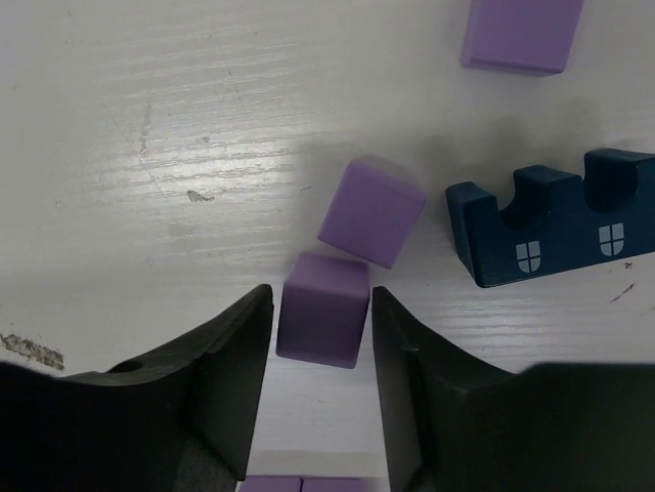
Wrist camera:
Q1. Scanning upward from the bottom edge of the image, which of the dark blue notched block @ (553, 241) or the purple cube @ (322, 326) do you hit first?
(A) the dark blue notched block (B) the purple cube
A1. (B) the purple cube

Q2. If the dark blue notched block @ (553, 241) were shoved to the right across the picture, would it head toward the edge or the middle?
(A) the edge (B) the middle
A2. (A) the edge

Q3. One person says the dark blue notched block @ (553, 241) is left of the purple cube @ (322, 326) in the camera view; another says right. Which word did the correct person use: right or left?
(A) left (B) right
A3. (B) right

Q4. Suppose the gripper picks items starting from the bottom of the frame and working up. Which of the purple cube @ (322, 326) or the dark blue notched block @ (553, 241) does it pick second?
(A) the purple cube (B) the dark blue notched block
A4. (B) the dark blue notched block

